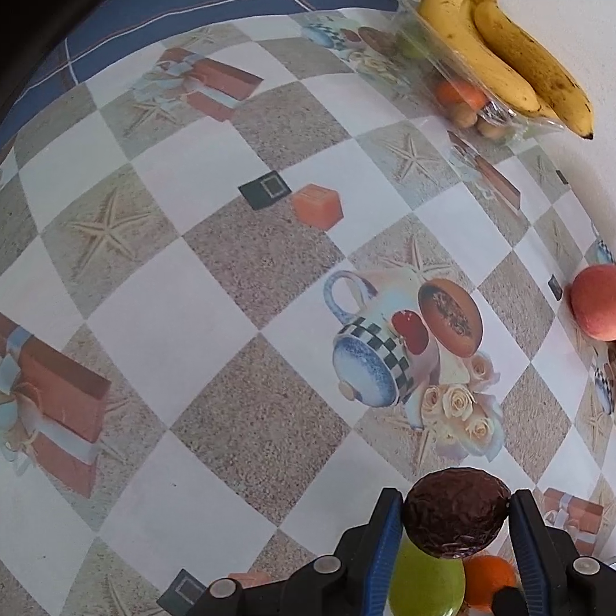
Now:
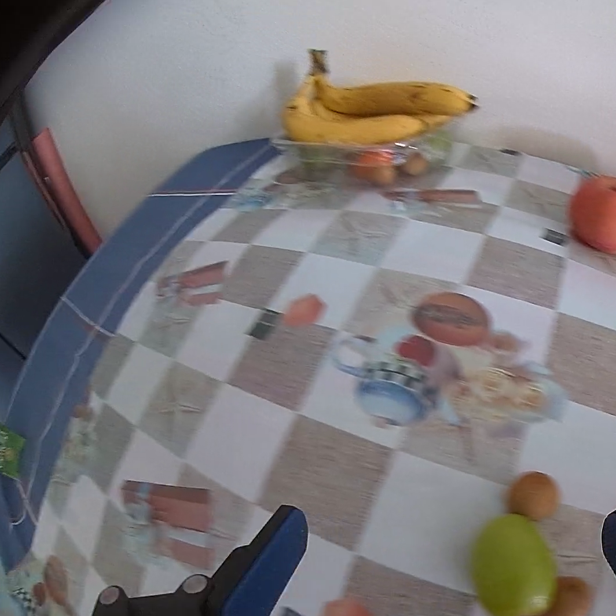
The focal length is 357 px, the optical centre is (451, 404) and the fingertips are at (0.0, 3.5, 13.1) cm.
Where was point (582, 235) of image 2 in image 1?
[575, 302]
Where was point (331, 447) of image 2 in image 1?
[284, 395]
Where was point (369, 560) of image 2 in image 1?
[290, 539]
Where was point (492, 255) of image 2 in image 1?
[509, 274]
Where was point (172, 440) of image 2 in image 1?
[78, 281]
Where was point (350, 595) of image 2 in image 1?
[259, 570]
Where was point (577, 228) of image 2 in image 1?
[576, 292]
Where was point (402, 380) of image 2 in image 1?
[385, 355]
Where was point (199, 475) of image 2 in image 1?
[101, 355]
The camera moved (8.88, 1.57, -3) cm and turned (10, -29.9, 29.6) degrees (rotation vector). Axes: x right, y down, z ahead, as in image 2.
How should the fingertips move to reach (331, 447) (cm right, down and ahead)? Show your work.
Match in image 1: (284, 395)
Lens distortion: noticeable, but triangulation still works here
Without the rotation = (284, 395) rotated by (-10, 29.9, -29.6) degrees = (504, 487)
Shift in x = 504 - 331 = 173 px
Pixels from centre = 504 - 451 = 53 px
Depth = (focal length * move right - pixels from centre * move ahead) / shift = (357 * 8.88 - 53 * (-3)) / 173 = (3170.16 - (-159)) / 173 = 3329.16 / 173 = 19.2 cm
Right of the camera: about -6.8 cm
Down from the camera: about 2.5 cm
From the fingertips = (right, down, depth) - fingertips = (-6.8, 2.5, 19.2) - (0.0, 3.5, 13.1) = (-6.8, -1.0, 6.1) cm
Between the fingers? no
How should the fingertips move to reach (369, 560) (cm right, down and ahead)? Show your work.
Match in image 1: (290, 539)
Lens distortion: noticeable, but triangulation still works here
Without the rotation = (290, 539) rotated by (-10, 29.9, -29.6) degrees = (581, 626)
Shift in x = 581 - 369 = 212 px
Pixels from centre = 581 - 451 = 130 px
Depth = (focal length * move right - pixels from centre * move ahead) / shift = (357 * 8.88 - 130 * (-3)) / 212 = (3170.16 - (-390)) / 212 = 3560.16 / 212 = 16.8 cm
Right of the camera: about -4.2 cm
Down from the camera: about 8.1 cm
From the fingertips = (right, down, depth) - fingertips = (-4.2, 8.1, 16.8) - (0.0, 3.5, 13.1) = (-4.2, 4.6, 3.7) cm
Between the fingers? no
